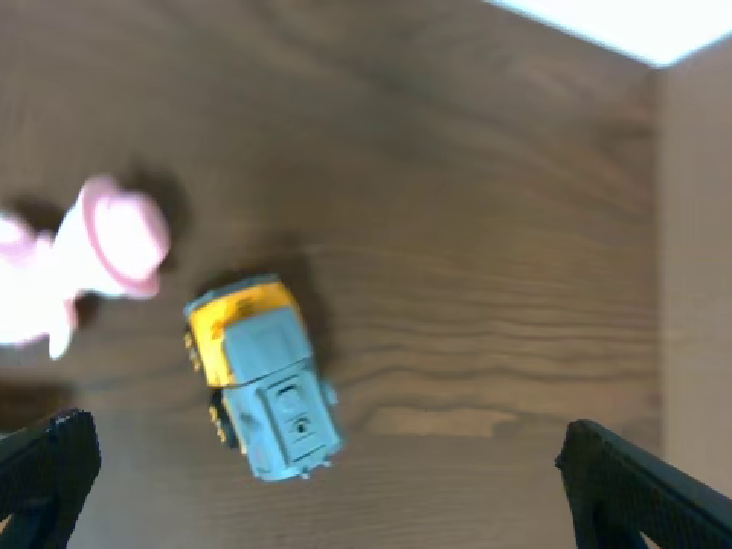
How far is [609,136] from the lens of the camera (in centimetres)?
45.3

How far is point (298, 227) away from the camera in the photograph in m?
0.322

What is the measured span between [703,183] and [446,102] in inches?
9.50

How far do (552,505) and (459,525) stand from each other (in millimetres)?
82

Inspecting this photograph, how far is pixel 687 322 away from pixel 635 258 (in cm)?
6.7

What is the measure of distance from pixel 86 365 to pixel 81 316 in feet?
0.089

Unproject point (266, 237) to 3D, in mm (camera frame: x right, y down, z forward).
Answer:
(-64, -24, 312)

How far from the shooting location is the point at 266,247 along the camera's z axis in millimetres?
311

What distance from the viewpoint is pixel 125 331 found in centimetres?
27.1

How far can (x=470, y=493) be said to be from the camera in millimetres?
352

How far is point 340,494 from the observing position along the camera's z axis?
1.026 ft

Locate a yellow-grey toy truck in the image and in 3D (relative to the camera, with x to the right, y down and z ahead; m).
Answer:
(266, 400), at (-0.048, 0.060, 0.233)

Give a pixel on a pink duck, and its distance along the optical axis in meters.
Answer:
[48, 275], 0.225 meters

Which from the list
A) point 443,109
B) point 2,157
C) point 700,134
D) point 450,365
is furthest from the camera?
point 700,134

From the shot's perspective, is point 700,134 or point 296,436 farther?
point 700,134

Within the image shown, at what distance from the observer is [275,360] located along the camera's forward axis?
0.237 meters

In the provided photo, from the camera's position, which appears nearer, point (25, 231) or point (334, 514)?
point (25, 231)

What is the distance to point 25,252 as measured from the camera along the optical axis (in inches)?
8.75

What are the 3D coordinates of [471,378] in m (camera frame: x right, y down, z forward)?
(0.075, 0.075, 0.364)
